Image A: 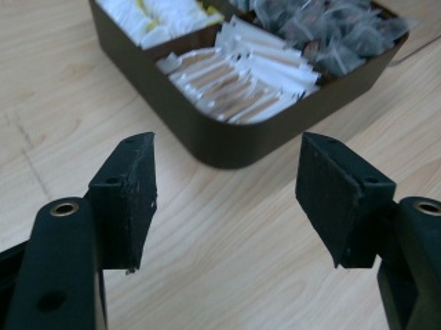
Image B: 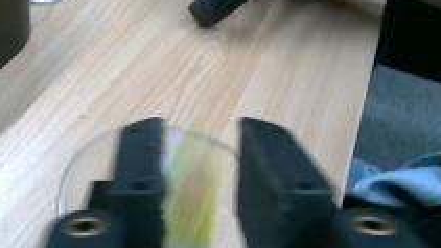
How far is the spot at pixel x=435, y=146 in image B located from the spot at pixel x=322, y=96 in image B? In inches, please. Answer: 42.5 inches
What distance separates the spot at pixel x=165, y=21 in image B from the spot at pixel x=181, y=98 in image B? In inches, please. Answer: 3.2 inches
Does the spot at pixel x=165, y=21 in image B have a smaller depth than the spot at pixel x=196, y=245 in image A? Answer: no
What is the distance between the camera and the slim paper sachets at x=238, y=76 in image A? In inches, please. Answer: 10.0 inches
